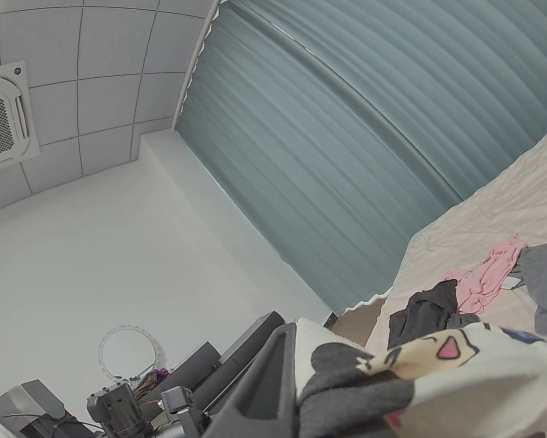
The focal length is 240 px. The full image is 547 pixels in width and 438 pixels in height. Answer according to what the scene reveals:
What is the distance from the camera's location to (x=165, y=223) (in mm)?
2517

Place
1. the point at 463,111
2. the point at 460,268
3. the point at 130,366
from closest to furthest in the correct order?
1. the point at 460,268
2. the point at 463,111
3. the point at 130,366

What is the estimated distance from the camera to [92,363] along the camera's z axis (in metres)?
1.517

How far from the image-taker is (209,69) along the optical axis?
6.836 ft

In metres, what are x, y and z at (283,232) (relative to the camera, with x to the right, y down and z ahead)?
(0.093, 0.138, 2.362)

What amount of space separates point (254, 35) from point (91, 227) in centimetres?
233.0

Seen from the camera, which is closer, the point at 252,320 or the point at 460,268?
the point at 460,268

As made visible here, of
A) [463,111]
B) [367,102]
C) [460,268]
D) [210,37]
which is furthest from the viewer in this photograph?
[210,37]

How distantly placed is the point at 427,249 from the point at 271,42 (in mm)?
1797

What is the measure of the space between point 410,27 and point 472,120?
66.3 centimetres

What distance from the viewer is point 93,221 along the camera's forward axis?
2.128 metres

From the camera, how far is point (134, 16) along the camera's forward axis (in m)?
1.336

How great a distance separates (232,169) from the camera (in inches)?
95.92

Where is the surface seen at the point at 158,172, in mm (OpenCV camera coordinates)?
(-1278, -493, 2517)

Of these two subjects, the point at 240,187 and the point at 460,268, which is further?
the point at 240,187

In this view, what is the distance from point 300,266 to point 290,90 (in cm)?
162.5

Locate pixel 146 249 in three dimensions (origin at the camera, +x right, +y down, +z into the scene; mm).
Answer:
(-1268, 317, 2271)

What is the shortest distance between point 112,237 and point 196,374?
1.505 m

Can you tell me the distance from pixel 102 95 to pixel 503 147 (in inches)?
119.67

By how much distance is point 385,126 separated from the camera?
1376 millimetres

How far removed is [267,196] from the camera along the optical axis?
2293 mm

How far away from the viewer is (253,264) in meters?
2.323
